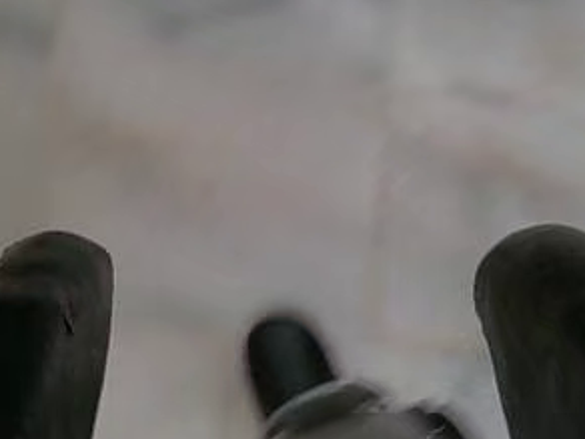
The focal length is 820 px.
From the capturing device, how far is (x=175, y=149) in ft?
2.106

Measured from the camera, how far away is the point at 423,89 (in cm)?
65.2

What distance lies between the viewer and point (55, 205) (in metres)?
0.639

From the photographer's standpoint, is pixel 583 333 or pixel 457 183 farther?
pixel 457 183

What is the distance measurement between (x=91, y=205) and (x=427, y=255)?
10.69 inches

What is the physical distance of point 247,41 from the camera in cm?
64.4

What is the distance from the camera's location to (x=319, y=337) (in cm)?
64.5

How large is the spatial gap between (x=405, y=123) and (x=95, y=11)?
0.263m

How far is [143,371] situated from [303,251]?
0.160 meters

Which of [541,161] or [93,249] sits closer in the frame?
[93,249]

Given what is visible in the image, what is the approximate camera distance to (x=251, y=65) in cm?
64.4

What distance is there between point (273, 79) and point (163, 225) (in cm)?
14.6

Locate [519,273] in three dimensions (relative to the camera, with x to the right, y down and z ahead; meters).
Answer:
(0.026, 0.006, 0.095)

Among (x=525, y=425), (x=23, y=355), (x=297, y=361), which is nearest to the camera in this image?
(x=23, y=355)

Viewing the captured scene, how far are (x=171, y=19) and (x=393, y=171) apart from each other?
21.4 cm

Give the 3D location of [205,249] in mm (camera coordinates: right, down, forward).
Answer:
(-69, 23, 645)

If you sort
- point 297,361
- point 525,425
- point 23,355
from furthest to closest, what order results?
1. point 297,361
2. point 525,425
3. point 23,355

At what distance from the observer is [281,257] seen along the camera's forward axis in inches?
25.52

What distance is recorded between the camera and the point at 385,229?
653 millimetres

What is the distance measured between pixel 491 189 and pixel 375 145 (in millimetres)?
99

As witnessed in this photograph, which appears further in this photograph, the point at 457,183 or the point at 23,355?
the point at 457,183

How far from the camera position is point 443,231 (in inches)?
25.81

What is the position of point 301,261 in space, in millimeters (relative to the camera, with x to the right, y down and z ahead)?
(8, 33, 649)
